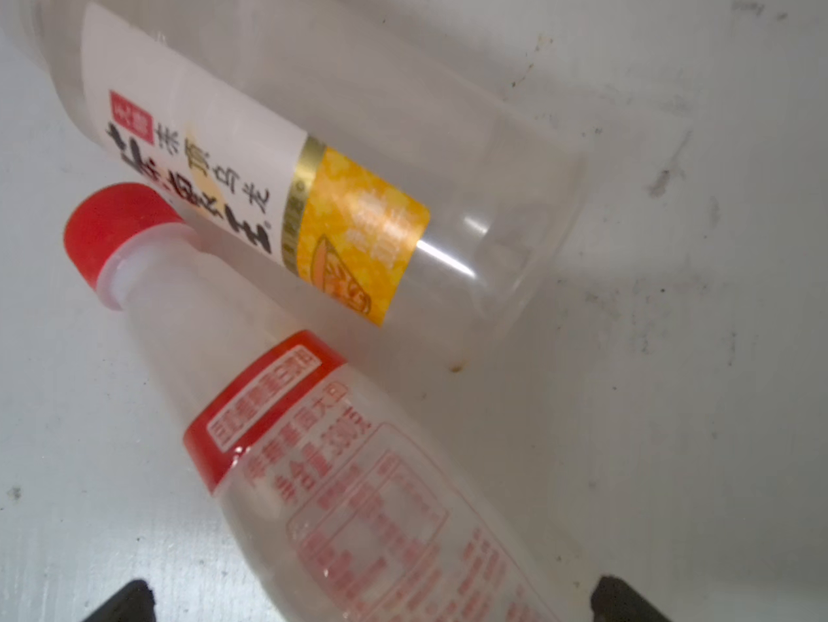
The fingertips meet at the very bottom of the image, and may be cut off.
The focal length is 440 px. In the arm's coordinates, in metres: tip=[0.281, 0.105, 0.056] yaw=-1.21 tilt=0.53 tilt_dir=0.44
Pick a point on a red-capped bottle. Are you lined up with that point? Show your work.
Red-capped bottle: at (343, 491)
Spot straight below the gripper: (368, 605)
Error right in the picture: about -0.005 m
Error up in the picture: about 0.024 m
Picture right, in the arm's axes = (cos(yaw), sin(yaw)) = (cos(-1.21), sin(-1.21)) = (0.353, -0.936)
Picture up, in the arm's axes = (-sin(yaw), cos(yaw)) = (0.936, 0.353)
Move = error right * picture right + error up * picture up = -0.005 * (0.353, -0.936) + 0.024 * (0.936, 0.353) = (0.021, 0.013) m
New position = tip + move = (0.281, 0.105) + (0.021, 0.013) = (0.302, 0.118) m
Length of the move = sqrt(0.021^2 + 0.013^2) = 0.025 m
Lined up (within 0.02 m)? 0.025 >= 0.02, so no
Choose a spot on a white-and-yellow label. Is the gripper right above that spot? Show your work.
White-and-yellow label: at (274, 177)
Spot straight below the gripper: (368, 605)
Error right in the picture: about -0.019 m
Error up in the picture: about 0.084 m
Picture right, in the arm's axes = (cos(yaw), sin(yaw)) = (cos(-1.21), sin(-1.21)) = (0.353, -0.936)
Picture up, in the arm's axes = (-sin(yaw), cos(yaw)) = (0.936, 0.353)
Move = error right * picture right + error up * picture up = -0.019 * (0.353, -0.936) + 0.084 * (0.936, 0.353) = (0.072, 0.047) m
New position = tip + move = (0.281, 0.105) + (0.072, 0.047) = (0.353, 0.152) m
Length of the move = sqrt(0.072^2 + 0.047^2) = 0.086 m
Lined up (within 0.02 m)? 0.086 >= 0.02, so no
